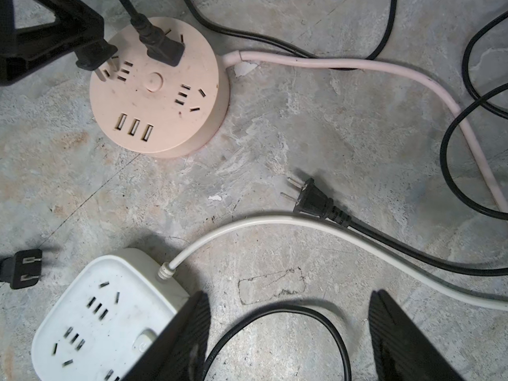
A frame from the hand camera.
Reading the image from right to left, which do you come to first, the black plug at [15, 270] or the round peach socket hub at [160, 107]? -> The round peach socket hub
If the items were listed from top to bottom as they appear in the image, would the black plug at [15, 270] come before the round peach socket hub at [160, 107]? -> No
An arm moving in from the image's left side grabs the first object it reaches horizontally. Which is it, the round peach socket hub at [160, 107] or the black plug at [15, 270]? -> The black plug
